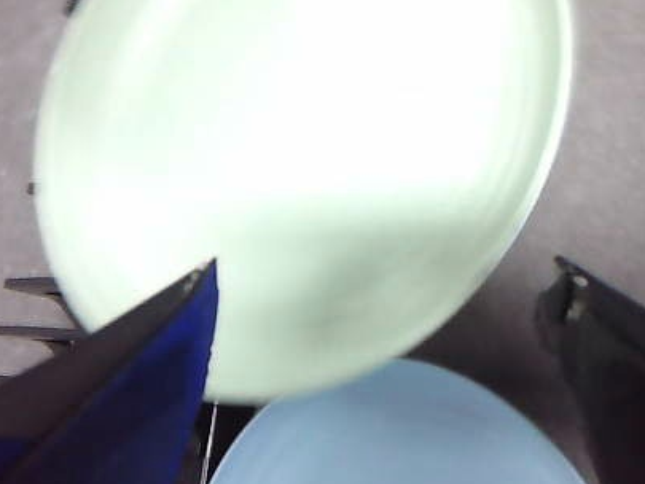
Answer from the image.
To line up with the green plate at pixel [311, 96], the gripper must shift left.
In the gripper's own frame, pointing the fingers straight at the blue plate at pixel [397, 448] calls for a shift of 0.01 meters to the right and 0.16 meters down.
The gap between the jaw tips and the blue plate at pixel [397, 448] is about 0.21 meters.
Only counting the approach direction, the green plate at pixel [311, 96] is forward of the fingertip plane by 0.15 meters.
